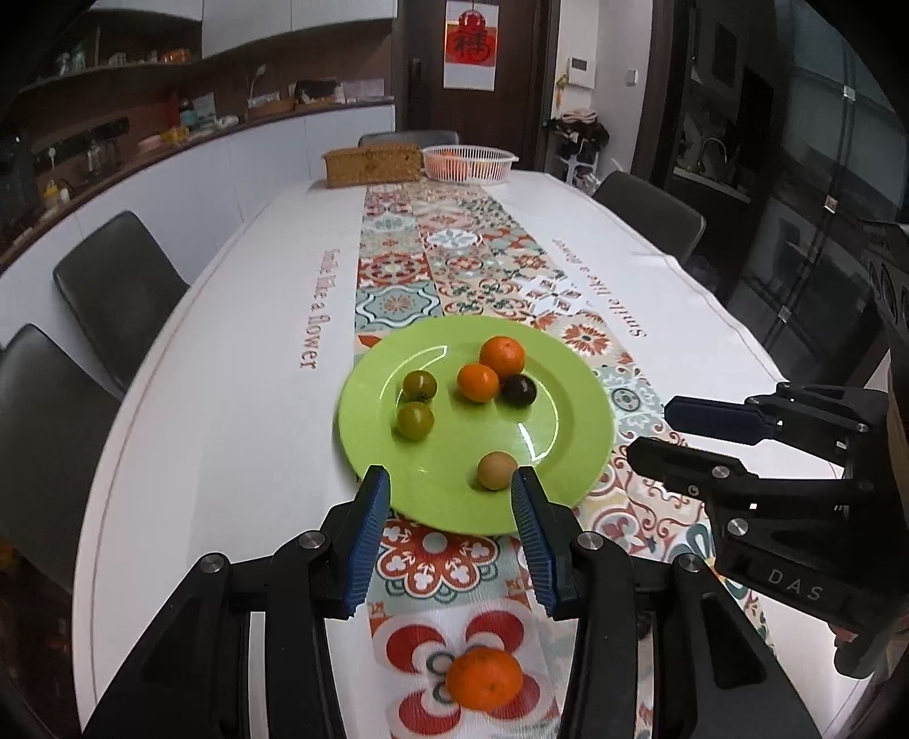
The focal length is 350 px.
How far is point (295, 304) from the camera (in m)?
0.398
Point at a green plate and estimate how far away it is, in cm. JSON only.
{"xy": [557, 472], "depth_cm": 23.8}
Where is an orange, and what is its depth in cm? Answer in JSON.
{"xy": [483, 677], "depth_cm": 13.0}
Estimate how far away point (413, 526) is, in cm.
22.3
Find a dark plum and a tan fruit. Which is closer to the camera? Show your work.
Dark plum: pixel (518, 390), depth ≈ 27.9 cm
Tan fruit: pixel (496, 469), depth ≈ 22.5 cm
Comparison: 22.5 < 27.9
Closer: tan fruit
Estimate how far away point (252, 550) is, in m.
0.198
